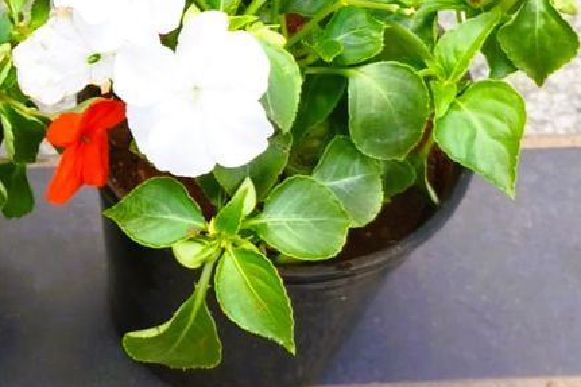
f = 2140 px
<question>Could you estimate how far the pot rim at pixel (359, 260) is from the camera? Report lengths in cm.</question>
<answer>86.6</answer>
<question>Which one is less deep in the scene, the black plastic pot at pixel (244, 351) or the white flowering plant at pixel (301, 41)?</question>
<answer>white flowering plant</answer>
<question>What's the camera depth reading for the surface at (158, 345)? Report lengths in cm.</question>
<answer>80.2</answer>
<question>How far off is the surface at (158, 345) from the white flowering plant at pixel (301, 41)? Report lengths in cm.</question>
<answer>12.8</answer>
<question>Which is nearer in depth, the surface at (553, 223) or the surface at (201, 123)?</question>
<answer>surface at (201, 123)</answer>
